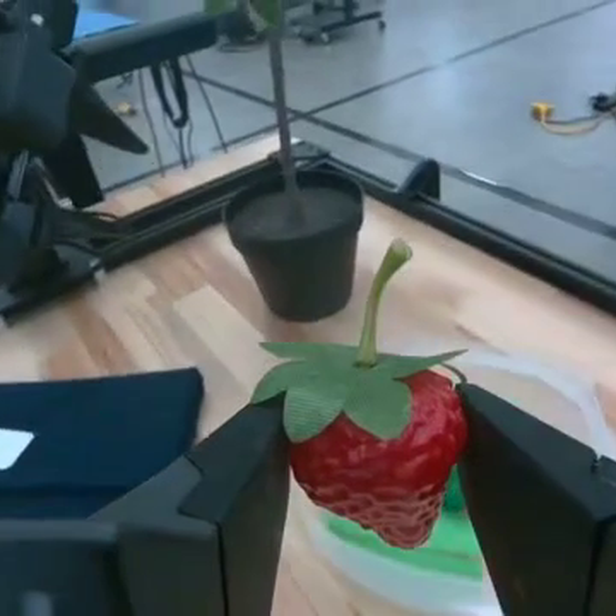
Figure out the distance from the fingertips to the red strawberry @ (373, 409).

It measures 0.6 inches.

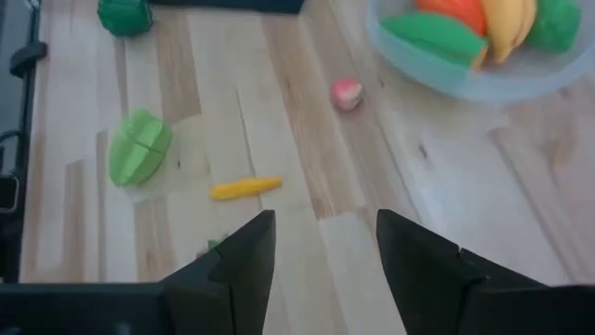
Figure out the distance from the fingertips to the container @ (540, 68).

It measures 10.1 inches.

